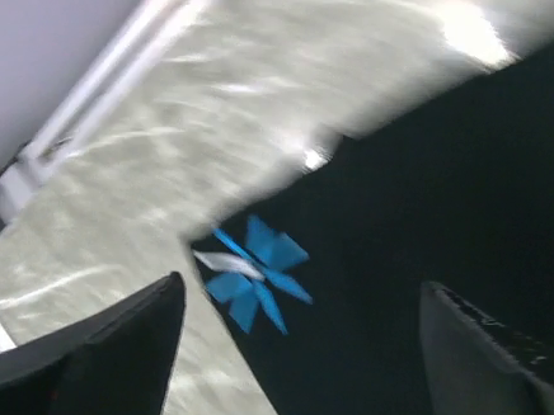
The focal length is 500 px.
How far is the large plain black cloth t-shirt at (526, 179) from where the picture was taken? Close to 20.2 centimetres.
camera distance: the spot at (168, 303) less than the spot at (59, 80)? yes
Taking 8.8 centimetres as the threshold, is the spot at (153, 391) beyond it from the camera? yes
Please determine how far apart the large plain black cloth t-shirt at (526, 179) and the spot at (515, 244) are. About 2.8 centimetres, straight-line.
If you measured straight from the spot at (59, 80) to the spot at (153, 391) with a ruler, what would you get? They're about 25.2 centimetres apart.
